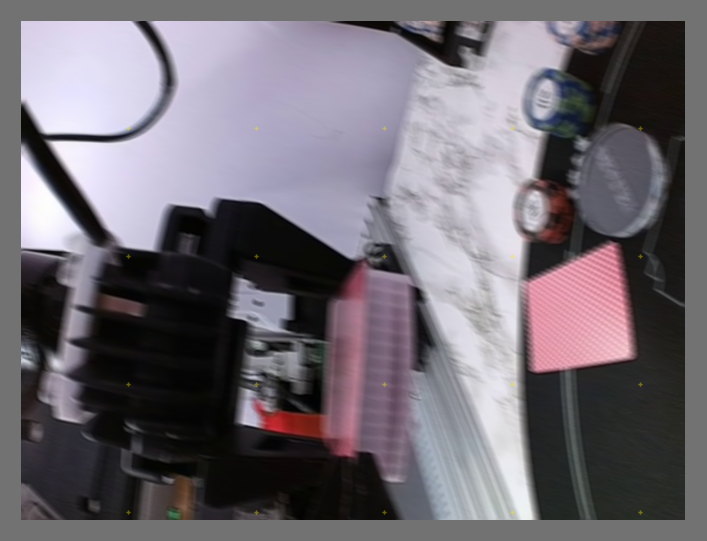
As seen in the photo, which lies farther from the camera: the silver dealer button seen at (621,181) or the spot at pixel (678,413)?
The silver dealer button seen at (621,181)

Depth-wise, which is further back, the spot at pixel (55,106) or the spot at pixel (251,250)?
The spot at pixel (55,106)

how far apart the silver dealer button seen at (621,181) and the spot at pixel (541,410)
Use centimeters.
15.1 centimeters

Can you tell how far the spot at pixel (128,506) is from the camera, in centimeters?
384.5 centimeters

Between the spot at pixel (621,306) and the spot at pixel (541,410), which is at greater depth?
The spot at pixel (541,410)

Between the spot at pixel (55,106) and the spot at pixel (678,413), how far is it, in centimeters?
78.1 centimeters

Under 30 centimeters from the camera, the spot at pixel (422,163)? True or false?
False

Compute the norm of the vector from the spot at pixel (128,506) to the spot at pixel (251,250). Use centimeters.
542.4 centimeters

